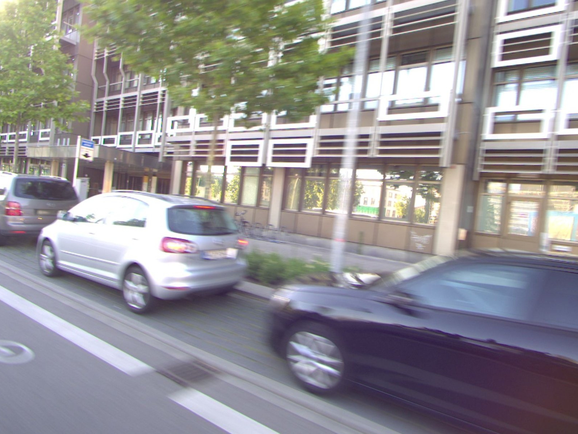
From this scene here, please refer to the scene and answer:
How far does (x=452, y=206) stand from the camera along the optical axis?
38.0 ft

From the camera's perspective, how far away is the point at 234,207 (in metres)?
17.8

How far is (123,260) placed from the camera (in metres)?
5.10

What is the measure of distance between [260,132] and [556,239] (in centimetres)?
1105

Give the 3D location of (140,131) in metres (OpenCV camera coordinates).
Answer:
(-11.27, -6.24, 28.07)

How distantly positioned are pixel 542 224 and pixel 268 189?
11.1 metres

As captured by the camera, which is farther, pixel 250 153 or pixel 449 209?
pixel 250 153

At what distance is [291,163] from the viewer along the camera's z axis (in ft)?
52.5

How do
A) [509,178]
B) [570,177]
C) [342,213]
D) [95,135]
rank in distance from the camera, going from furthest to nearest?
[95,135] → [509,178] → [570,177] → [342,213]

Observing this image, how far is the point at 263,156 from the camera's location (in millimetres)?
15270

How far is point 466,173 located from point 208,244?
9726 mm

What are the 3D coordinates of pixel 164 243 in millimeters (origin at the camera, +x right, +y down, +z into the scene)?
(-1626, 336, 4758)

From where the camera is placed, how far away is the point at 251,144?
1594 centimetres

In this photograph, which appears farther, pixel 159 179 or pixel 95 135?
pixel 95 135

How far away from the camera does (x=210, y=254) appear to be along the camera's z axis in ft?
16.7

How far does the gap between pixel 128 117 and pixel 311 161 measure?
2088 centimetres

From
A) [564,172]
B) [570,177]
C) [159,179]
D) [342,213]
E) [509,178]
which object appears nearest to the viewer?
[342,213]

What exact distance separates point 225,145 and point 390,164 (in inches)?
310

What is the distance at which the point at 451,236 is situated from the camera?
11.6 m

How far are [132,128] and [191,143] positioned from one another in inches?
515

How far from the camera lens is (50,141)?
28961 millimetres

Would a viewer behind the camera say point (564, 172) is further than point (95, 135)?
No

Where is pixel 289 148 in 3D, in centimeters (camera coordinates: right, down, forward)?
(2, -270, 1470)
